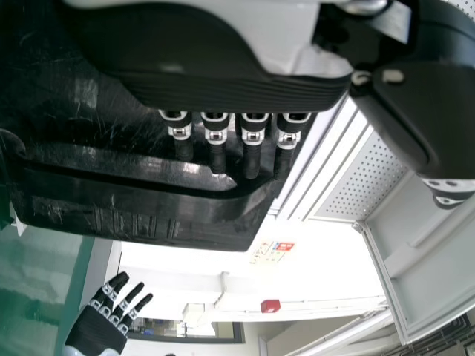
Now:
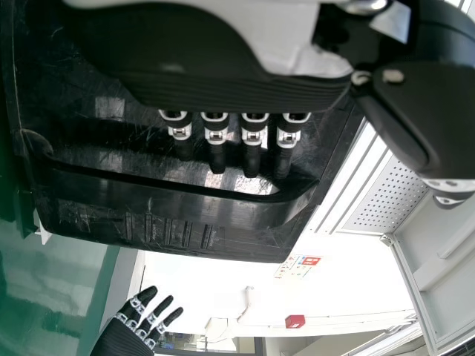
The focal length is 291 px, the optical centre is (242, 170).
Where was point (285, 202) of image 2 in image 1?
[238, 198]
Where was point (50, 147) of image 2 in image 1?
[22, 145]
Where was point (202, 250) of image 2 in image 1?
[169, 240]
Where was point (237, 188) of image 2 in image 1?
[195, 182]
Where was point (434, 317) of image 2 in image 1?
[404, 303]
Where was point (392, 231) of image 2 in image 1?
[364, 219]
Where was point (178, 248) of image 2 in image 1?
[146, 238]
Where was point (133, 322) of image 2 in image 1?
[106, 308]
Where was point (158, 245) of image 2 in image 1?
[126, 235]
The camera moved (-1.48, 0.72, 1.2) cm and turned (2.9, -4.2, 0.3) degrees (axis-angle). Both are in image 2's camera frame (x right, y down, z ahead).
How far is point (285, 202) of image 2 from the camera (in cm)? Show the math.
Match in image 1: (238, 198)
Lens distortion: small
Corrected for the turn = (238, 198) rotated by (-2.9, 4.2, -0.3) degrees = (260, 213)
Shift in x = 260 - 285 = -25 px
Pixels from centre = 260 - 242 = 18 px
Depth = (focal length * move right - pixels from centre * move ahead) / shift = (291 * (-1.48) - 18 * 1.2) / (-25) = (-430.68 - 21.6) / (-25) = -452.28 / (-25) = 18.1 cm
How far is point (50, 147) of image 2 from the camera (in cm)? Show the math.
Match in image 1: (22, 145)
Lens distortion: too large to triangulate
Estimated depth: about 17.4 cm
